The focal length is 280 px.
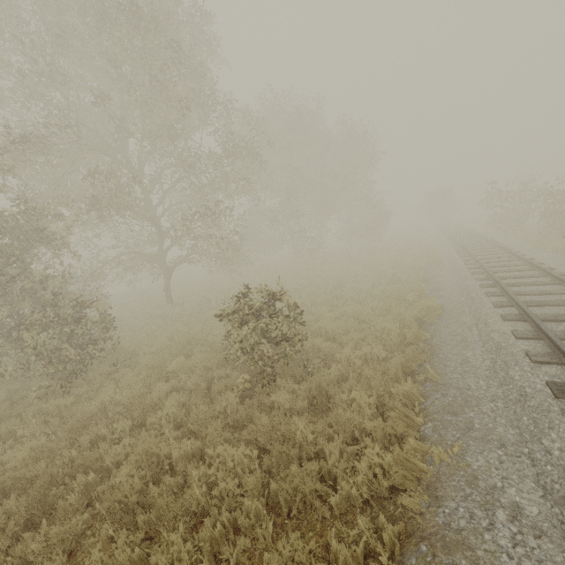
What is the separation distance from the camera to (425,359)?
6199mm

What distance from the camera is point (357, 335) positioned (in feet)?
25.7

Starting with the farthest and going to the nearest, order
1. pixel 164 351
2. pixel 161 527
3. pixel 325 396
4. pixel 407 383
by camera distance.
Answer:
pixel 164 351 > pixel 325 396 > pixel 407 383 > pixel 161 527

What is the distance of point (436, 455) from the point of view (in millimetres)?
3625

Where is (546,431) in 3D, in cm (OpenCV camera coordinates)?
(339, 191, 363)

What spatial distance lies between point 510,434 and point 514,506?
1.13 metres

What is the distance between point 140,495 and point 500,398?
574 cm

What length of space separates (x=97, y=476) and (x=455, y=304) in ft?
32.3

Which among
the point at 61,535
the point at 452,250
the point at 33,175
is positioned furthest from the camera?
the point at 452,250

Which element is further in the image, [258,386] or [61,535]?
[258,386]

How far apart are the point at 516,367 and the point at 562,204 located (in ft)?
49.2

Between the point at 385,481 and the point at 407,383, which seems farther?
the point at 407,383

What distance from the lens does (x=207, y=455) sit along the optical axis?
487 centimetres

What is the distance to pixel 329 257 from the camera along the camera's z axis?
23.5 m

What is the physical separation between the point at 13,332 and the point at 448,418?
11.1 m

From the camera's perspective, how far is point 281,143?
22641 millimetres

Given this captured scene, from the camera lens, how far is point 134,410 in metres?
6.38

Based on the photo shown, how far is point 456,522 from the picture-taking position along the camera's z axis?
2.92m

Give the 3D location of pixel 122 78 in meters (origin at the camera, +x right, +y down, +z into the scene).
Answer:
(-7.54, -9.61, 13.29)

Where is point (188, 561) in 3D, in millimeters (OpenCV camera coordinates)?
(-965, 2869, 2900)

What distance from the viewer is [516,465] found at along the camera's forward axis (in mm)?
3363

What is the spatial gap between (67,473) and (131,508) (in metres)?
1.38

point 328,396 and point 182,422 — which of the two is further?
point 182,422
